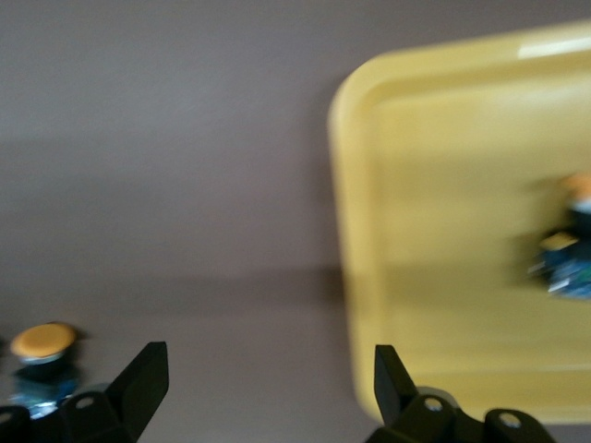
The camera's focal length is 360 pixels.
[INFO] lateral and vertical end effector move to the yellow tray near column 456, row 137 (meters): right: 0.120 / up: 0.108
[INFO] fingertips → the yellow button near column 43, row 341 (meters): 0.245
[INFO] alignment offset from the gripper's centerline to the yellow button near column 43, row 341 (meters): left: 0.201 / down: 0.054
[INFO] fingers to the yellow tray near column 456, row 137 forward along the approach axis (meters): 0.091
